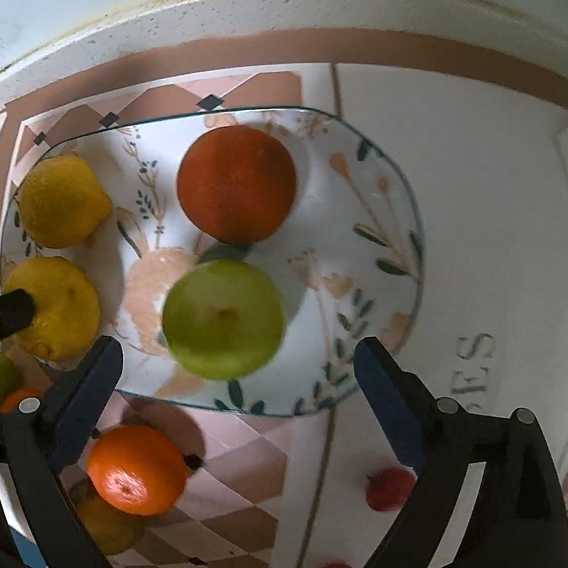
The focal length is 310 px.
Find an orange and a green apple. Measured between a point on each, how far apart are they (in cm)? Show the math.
Orange: pixel (236, 182), depth ≈ 12.1 cm
Green apple: pixel (222, 316), depth ≈ 11.2 cm
Difference in the image plane ≈ 5.1 cm
Depth difference = 12.1 − 11.2 = 0.9 cm
Total distance = √(difference in the image plane² + depth difference²) = √(5.1² + 0.9²) = 5.2 cm
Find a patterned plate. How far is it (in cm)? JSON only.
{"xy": [392, 233], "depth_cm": 13.9}
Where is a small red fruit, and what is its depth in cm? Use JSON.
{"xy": [389, 486], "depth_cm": 12.4}
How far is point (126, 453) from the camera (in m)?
0.14
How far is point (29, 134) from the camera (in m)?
0.23
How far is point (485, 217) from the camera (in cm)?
14.4
